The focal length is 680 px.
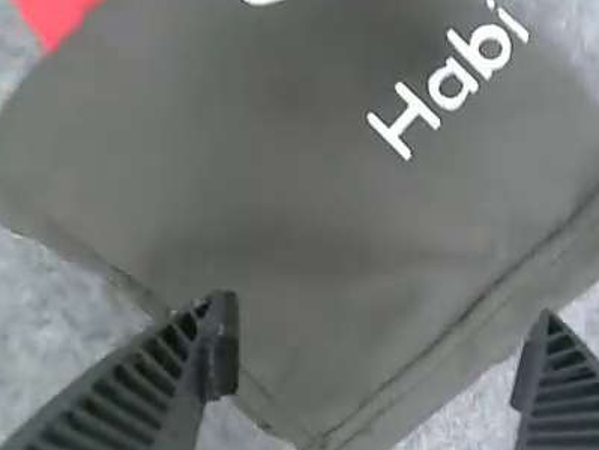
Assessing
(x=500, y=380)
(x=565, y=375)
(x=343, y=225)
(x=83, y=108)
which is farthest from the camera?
(x=500, y=380)

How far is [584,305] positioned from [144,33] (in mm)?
210

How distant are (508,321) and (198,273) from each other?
0.10 meters

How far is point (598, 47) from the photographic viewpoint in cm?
28.6

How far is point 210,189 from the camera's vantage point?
20.0 centimetres

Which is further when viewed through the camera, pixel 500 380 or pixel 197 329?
pixel 500 380

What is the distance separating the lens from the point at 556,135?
216 millimetres

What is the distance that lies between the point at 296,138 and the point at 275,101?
0.043 feet

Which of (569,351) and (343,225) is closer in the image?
(569,351)

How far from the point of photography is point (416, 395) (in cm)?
22.7

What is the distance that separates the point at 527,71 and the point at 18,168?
155 mm

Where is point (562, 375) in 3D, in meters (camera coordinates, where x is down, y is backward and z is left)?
(0.023, -0.106, -0.040)

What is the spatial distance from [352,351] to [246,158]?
7.3 cm

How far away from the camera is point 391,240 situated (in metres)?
0.22

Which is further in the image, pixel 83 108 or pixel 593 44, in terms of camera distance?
pixel 593 44

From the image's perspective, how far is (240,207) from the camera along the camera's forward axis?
20.3 centimetres

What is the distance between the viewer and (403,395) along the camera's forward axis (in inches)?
8.93

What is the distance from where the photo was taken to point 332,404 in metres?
0.23

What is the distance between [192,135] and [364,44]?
2.39 inches

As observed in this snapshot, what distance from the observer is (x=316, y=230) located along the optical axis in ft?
0.69

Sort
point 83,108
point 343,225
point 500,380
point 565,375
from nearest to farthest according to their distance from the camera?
1. point 565,375
2. point 83,108
3. point 343,225
4. point 500,380

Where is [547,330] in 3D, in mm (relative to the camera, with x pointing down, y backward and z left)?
(18, -117, -42)

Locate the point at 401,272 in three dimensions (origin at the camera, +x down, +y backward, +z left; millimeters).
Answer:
(15, -222, -33)
